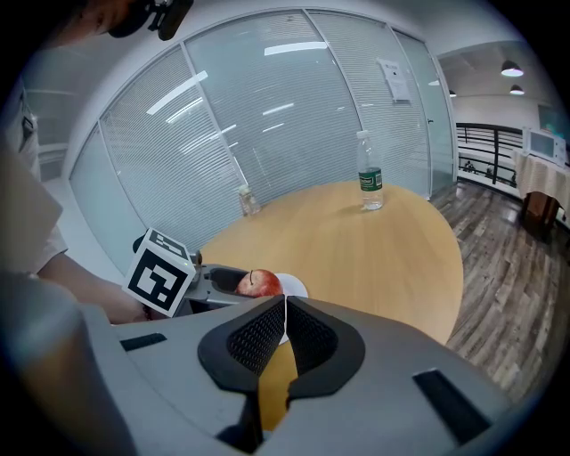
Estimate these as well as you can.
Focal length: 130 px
Input: In three-dimensional space, how far apart are the spot at pixel <285, 255> and the apple at <259, 284>?
[A] 103mm
[B] 264mm
[C] 165mm
Output: C
Input: Is the spot at pixel <291, 240> further away from the camera than the apple at <259, 284>?
[A] No
[B] Yes
Output: B
Input: Does the spot at pixel <178, 231> or the spot at pixel <178, 171> sit farther from the camera?
[A] the spot at pixel <178, 231>
[B] the spot at pixel <178, 171>
Output: A
Input: In this photo, does the spot at pixel <285, 255> lie less than 550mm from the point the shot was taken from?
[A] No
[B] Yes
Output: B
Input: Could you check which is nearer to the camera, the spot at pixel <313, 221> or the spot at pixel <342, 305>?
[A] the spot at pixel <342, 305>
[B] the spot at pixel <313, 221>
Output: A
Input: So how far away from us is the spot at pixel <175, 164> in this picture?
[A] 799mm
[B] 174mm
[C] 373mm
Output: A
